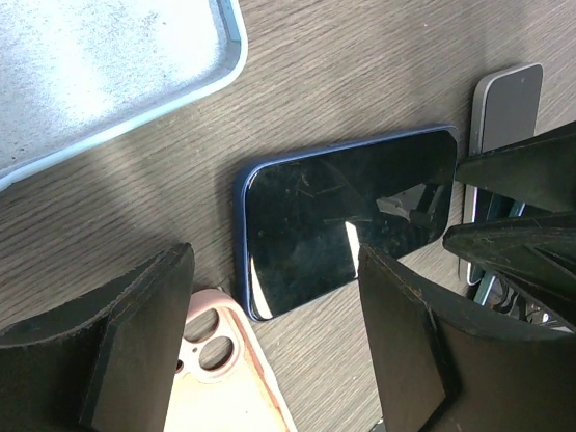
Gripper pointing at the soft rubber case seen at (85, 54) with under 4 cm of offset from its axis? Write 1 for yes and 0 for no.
0
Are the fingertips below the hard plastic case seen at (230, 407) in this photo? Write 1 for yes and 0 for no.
0.
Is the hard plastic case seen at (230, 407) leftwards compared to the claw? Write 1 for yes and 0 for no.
1
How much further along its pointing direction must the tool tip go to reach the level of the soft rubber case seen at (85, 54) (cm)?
2.7 cm from the fingertips.
